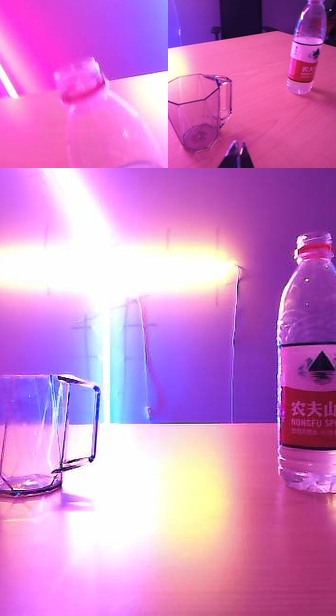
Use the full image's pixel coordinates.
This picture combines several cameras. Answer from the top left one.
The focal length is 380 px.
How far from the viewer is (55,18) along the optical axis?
7.718 ft

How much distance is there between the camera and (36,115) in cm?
88.8

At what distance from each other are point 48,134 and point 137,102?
189 mm

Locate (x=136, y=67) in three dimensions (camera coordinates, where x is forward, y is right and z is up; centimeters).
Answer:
(224.5, 31.8, 10.0)

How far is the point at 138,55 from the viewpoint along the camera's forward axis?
2.192 metres

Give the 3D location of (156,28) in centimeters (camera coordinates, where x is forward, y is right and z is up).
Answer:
(204.9, 39.5, 30.5)

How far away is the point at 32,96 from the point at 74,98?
0.809 m

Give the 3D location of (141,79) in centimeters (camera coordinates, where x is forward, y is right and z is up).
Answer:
(82.7, 12.7, 0.9)

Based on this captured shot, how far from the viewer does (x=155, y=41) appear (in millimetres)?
2094

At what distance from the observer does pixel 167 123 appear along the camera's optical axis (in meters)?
0.599

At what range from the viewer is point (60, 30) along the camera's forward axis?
2.376 metres

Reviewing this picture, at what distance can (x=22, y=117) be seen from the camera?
908 millimetres

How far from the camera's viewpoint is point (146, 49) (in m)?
2.146

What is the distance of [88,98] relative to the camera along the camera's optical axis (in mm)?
245

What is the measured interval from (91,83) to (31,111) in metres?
0.698

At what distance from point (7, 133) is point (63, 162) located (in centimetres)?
26.7
